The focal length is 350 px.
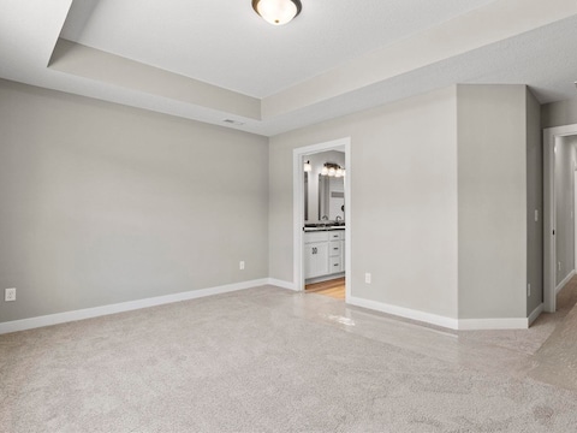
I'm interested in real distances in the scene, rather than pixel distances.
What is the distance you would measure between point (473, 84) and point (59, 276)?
4.42m

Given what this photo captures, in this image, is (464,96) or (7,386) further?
(464,96)

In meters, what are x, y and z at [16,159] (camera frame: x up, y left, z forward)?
(0.53, 2.49, 3.47)

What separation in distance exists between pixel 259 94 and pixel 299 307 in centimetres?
260

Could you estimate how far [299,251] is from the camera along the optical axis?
16.6ft

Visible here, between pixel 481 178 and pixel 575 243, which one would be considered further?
pixel 575 243

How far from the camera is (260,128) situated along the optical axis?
16.3 feet

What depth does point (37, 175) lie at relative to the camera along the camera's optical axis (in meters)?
3.58

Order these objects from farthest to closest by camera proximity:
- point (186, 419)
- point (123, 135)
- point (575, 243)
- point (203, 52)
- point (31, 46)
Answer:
point (575, 243), point (123, 135), point (203, 52), point (31, 46), point (186, 419)

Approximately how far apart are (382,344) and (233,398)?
1.34m

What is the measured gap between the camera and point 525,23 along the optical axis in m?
2.25

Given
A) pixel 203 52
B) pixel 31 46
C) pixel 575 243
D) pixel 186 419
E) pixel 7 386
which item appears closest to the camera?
pixel 186 419

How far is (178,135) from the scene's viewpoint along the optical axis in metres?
4.52

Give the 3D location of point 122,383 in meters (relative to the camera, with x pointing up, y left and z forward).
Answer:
(-1.06, 1.05, 2.34)

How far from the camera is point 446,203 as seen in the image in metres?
3.34

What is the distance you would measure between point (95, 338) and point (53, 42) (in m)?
2.36

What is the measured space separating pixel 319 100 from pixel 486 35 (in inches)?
67.3

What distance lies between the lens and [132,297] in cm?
416

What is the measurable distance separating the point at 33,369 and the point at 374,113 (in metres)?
3.78

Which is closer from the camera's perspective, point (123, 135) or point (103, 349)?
point (103, 349)

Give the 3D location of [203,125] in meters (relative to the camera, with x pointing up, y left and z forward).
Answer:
(1.19, 1.09, 4.76)

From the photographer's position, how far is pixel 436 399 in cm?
197

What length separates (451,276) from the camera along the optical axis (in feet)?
10.8
